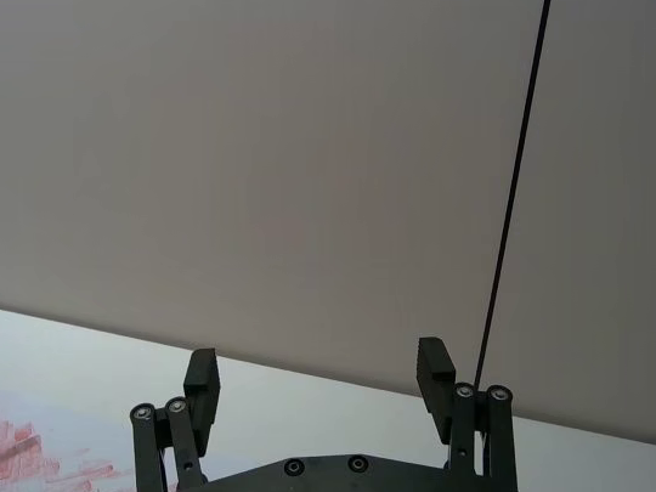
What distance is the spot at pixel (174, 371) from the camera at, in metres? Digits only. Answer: 0.483
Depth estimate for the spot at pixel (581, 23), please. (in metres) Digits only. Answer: 0.361
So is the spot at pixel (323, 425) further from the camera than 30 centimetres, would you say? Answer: yes
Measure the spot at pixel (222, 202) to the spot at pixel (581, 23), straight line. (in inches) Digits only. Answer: 13.4
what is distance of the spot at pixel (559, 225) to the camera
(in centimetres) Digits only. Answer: 41.4
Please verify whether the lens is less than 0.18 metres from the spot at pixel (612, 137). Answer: no
